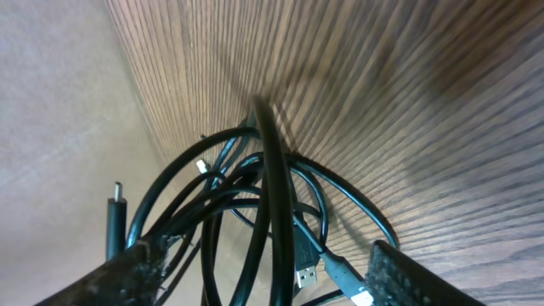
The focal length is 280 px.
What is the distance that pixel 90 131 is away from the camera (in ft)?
0.865

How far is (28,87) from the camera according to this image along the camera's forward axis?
0.188 m

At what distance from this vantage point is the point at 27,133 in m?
0.211

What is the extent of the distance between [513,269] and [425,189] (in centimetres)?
4.9

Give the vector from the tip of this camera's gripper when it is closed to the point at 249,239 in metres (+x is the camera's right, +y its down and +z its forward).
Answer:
(-0.026, 0.077, 0.260)

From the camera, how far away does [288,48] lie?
0.113 meters

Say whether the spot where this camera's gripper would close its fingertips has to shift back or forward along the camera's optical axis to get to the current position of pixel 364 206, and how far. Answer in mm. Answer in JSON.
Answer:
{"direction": "forward", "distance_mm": 48}

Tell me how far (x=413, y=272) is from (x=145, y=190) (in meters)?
0.467

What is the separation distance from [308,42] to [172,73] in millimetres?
118

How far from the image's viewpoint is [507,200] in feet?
0.313

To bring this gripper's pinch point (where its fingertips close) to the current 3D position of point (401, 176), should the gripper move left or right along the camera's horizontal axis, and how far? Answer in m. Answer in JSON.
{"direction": "right", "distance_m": 0.057}

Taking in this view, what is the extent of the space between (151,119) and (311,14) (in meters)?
0.232

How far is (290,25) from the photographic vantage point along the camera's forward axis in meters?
0.105

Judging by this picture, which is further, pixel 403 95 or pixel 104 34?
pixel 104 34

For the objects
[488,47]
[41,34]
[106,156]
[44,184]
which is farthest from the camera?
[106,156]

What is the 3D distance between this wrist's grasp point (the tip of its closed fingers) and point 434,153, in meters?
0.071

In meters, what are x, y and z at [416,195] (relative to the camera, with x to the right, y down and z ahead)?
(0.065, 0.019, 0.120)

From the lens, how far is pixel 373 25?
0.281 ft

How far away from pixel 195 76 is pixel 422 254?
165 mm

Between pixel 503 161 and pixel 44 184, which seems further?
pixel 44 184

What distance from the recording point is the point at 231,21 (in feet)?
0.403

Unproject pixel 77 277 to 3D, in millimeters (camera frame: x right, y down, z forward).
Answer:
(-352, 231, 502)

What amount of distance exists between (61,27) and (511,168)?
246 mm

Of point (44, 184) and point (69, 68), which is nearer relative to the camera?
point (69, 68)

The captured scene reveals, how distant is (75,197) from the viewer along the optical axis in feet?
1.047

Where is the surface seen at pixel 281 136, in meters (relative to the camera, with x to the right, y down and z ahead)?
(0.007, -0.009, 0.156)

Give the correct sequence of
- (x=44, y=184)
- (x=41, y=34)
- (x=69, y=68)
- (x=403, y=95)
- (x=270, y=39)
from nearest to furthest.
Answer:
(x=403, y=95), (x=270, y=39), (x=41, y=34), (x=69, y=68), (x=44, y=184)
